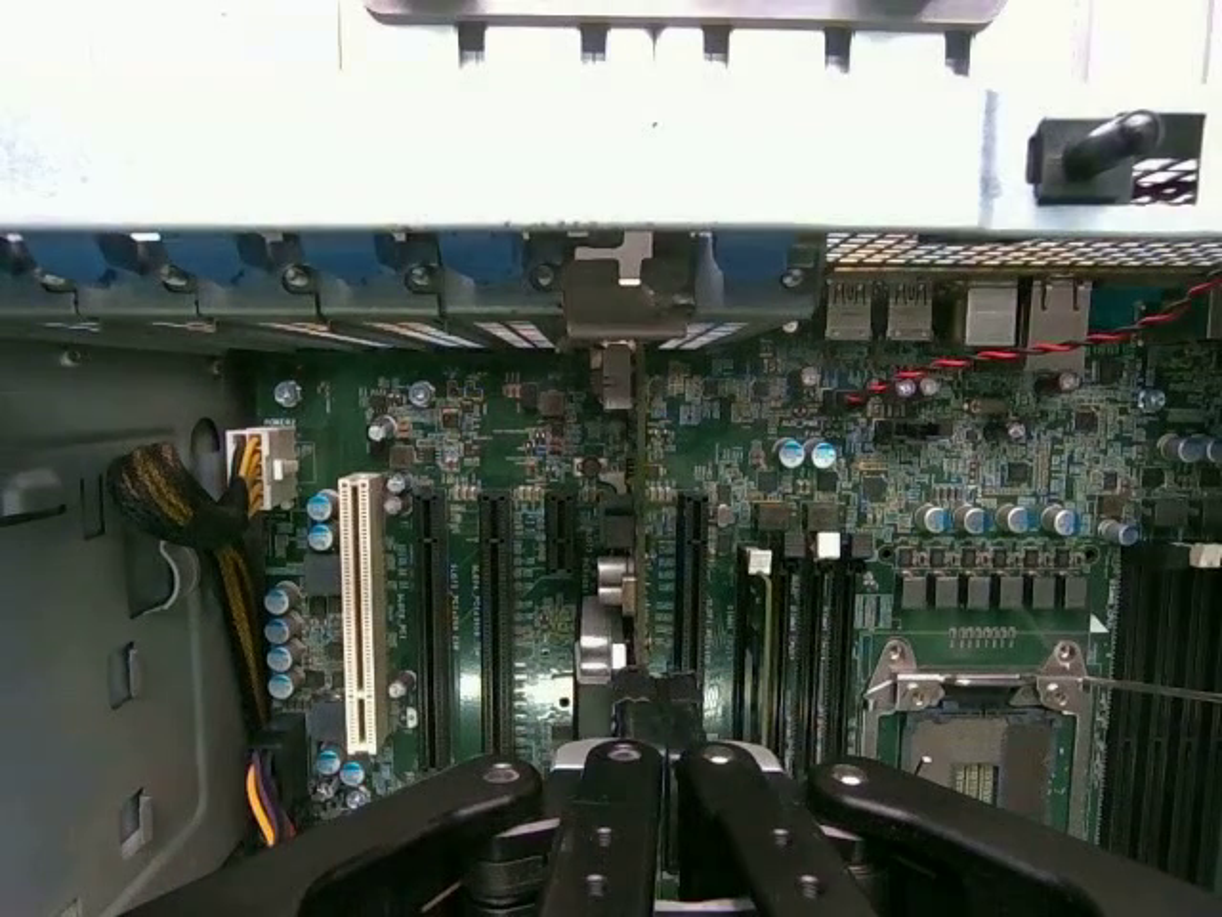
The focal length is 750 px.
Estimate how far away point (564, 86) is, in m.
0.08
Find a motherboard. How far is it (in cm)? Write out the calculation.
Position in the image: (871, 554)
Opposite edges: (267, 562), (1124, 584)
Size in pixels = √((1124 − 267)² + (584 − 562)²) = 857 px
Physical size ≈ 27.6 cm
Depth = focal length × physical size ÷ size in pixels = 750 × 27.6 ÷ 857 = 24.2 cm
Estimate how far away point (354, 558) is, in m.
0.23
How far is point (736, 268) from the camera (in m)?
0.12
